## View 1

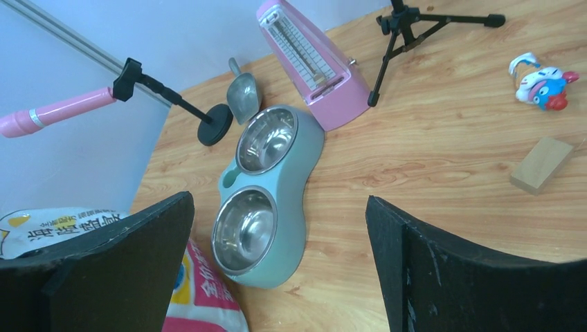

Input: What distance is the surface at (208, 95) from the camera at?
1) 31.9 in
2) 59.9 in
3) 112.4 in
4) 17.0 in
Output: 1
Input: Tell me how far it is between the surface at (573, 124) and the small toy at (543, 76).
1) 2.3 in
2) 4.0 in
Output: 1
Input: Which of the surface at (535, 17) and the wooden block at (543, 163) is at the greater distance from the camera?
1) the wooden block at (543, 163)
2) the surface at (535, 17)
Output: 2
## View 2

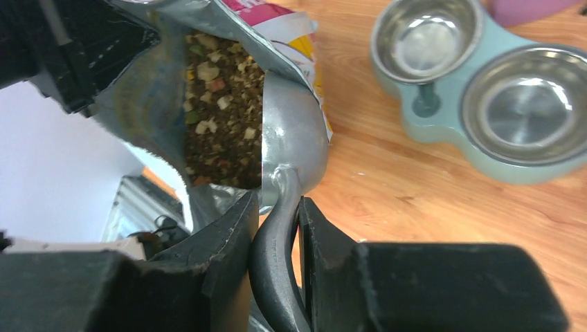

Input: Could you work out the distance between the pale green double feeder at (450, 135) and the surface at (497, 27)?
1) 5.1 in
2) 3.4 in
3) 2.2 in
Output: 1
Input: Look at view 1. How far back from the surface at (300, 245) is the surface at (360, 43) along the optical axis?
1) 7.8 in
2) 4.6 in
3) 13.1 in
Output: 2
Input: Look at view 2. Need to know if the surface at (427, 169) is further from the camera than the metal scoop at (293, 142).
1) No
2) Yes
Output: 2
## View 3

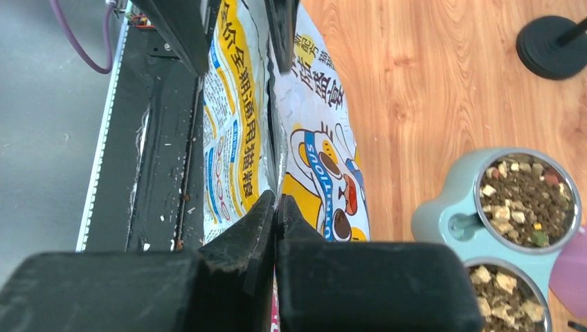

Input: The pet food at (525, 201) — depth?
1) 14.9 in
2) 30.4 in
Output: 1
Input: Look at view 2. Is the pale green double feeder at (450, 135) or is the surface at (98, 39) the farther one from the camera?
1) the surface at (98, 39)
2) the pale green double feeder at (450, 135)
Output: 2
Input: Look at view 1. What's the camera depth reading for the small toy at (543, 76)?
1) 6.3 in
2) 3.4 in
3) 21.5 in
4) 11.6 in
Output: 4
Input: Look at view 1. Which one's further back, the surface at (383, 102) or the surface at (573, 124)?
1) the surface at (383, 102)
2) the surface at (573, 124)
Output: 1
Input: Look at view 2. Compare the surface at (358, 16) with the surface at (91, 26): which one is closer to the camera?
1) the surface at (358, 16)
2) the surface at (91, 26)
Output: 2
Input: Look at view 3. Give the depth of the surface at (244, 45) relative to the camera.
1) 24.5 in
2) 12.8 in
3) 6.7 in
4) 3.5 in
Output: 3
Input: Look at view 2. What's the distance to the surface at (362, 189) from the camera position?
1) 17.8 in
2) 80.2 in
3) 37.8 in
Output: 1
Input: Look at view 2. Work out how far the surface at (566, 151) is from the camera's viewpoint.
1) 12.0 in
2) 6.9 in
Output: 1
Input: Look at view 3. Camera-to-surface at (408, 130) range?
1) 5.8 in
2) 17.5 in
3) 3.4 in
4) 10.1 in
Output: 2
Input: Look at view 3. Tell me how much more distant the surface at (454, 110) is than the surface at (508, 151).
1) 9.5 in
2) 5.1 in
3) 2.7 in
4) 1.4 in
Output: 3
